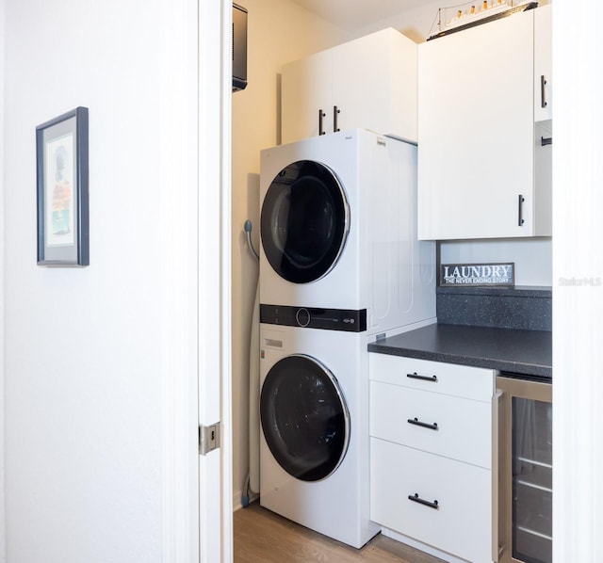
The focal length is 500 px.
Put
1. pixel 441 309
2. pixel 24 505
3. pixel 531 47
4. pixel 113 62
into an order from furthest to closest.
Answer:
1. pixel 441 309
2. pixel 531 47
3. pixel 24 505
4. pixel 113 62

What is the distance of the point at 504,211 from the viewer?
7.35 ft

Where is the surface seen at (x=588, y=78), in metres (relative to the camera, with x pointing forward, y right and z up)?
(0.55, 0.32, 0.22)

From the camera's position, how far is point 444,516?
6.64 feet

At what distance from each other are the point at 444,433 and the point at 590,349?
157 cm

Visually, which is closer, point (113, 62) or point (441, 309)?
point (113, 62)

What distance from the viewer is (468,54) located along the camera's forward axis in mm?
2311

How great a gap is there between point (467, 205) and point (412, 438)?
110cm

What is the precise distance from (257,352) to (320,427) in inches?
21.3

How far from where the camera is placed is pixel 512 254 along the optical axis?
2.60 metres

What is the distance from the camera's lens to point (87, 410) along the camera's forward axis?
1.30 meters

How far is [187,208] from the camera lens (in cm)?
100

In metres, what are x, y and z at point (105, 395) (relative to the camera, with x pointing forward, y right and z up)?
(1.23, -0.49, -0.28)

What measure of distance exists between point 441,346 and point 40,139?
1658 millimetres

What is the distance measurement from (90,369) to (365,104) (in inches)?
70.1

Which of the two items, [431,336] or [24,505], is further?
[431,336]

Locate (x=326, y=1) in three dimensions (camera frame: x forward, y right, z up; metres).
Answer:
(2.85, 0.14, 1.61)

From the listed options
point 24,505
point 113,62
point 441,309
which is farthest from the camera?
point 441,309

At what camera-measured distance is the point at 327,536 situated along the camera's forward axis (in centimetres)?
230

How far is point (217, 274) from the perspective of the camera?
1.07 m

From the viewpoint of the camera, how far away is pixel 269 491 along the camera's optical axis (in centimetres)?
252

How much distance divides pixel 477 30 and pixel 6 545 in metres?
2.83

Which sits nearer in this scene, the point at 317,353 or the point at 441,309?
the point at 317,353
